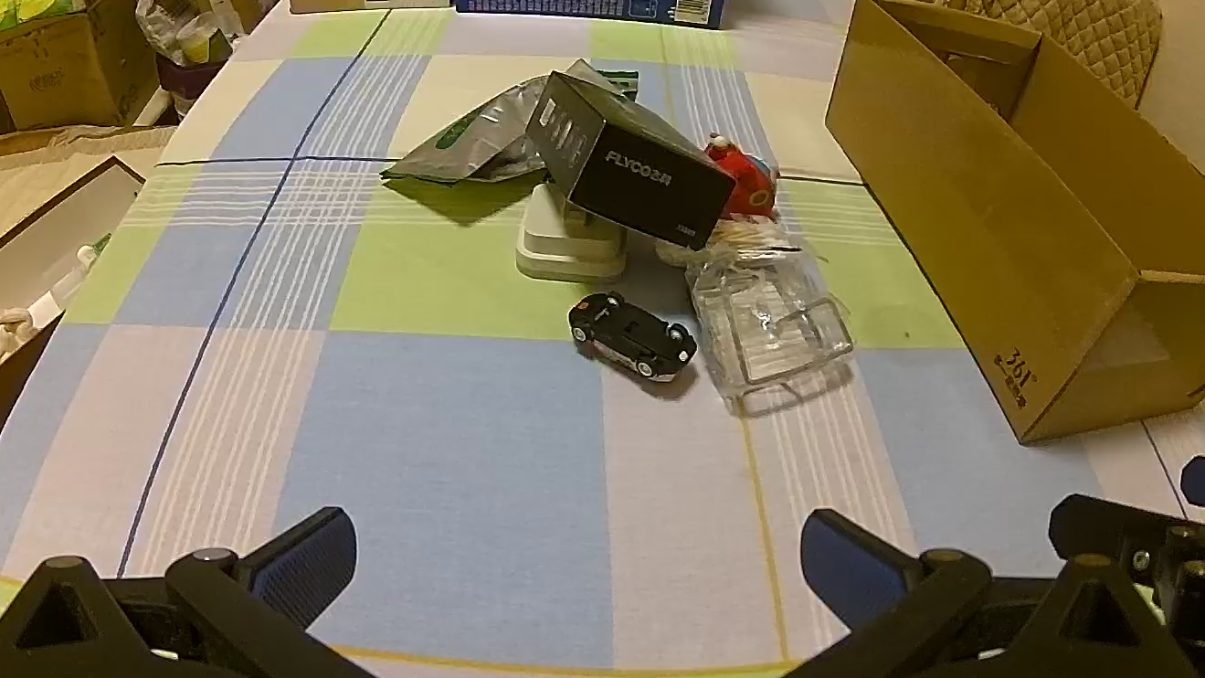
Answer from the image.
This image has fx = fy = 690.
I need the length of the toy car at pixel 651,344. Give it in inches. Tip to tip, the toy car at pixel 651,344 measures about 2.6 inches.
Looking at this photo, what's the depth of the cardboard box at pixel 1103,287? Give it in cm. From where the picture was taken, the cardboard box at pixel 1103,287 is about 25.8 centimetres away.
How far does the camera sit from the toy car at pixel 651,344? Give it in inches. From where the picture was taken, the toy car at pixel 651,344 is about 13.2 inches away.
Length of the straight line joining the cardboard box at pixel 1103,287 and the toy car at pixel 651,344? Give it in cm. The distance of the cardboard box at pixel 1103,287 from the toy car at pixel 651,344 is about 23.2 centimetres.
